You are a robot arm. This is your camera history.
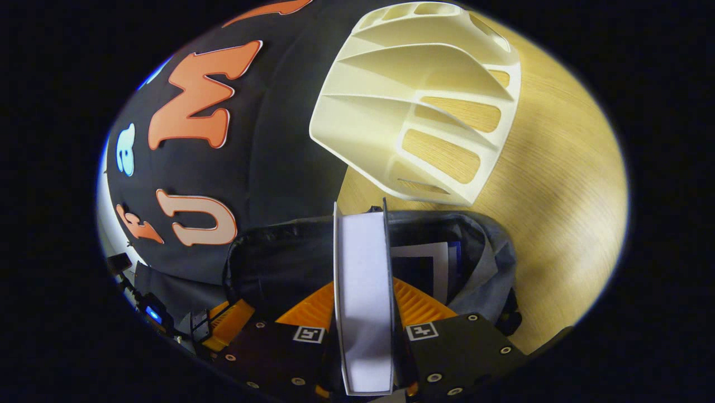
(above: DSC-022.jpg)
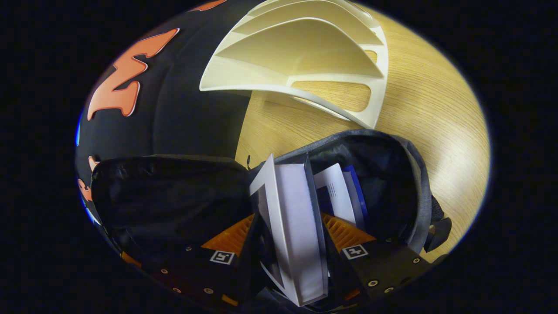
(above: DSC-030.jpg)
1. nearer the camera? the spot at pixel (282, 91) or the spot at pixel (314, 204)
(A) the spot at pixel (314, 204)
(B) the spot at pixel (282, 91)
(B) the spot at pixel (282, 91)
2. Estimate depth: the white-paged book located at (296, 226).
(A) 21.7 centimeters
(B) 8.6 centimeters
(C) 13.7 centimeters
(B) 8.6 centimeters
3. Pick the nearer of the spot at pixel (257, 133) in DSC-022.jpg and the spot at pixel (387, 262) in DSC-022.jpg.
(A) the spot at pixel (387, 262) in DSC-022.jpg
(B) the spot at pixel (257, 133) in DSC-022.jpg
(A) the spot at pixel (387, 262) in DSC-022.jpg
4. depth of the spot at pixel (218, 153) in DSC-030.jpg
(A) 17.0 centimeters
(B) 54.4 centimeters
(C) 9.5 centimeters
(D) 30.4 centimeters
(B) 54.4 centimeters
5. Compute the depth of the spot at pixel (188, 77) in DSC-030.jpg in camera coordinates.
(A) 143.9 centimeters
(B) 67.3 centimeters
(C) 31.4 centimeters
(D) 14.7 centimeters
(C) 31.4 centimeters
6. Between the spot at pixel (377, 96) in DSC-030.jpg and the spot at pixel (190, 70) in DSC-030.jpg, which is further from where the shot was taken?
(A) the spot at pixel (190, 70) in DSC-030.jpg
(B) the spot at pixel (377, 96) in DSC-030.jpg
(A) the spot at pixel (190, 70) in DSC-030.jpg
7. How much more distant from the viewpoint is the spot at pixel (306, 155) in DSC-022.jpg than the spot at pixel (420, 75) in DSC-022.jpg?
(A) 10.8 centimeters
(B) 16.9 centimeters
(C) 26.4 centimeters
(C) 26.4 centimeters
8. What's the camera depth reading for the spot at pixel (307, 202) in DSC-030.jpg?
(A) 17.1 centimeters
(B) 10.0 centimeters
(B) 10.0 centimeters
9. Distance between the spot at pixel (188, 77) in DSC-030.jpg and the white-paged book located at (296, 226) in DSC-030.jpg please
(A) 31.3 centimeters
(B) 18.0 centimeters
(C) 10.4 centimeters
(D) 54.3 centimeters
(D) 54.3 centimeters
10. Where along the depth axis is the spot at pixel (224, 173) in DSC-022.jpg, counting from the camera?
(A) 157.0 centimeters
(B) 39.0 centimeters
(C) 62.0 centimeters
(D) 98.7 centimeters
(B) 39.0 centimeters
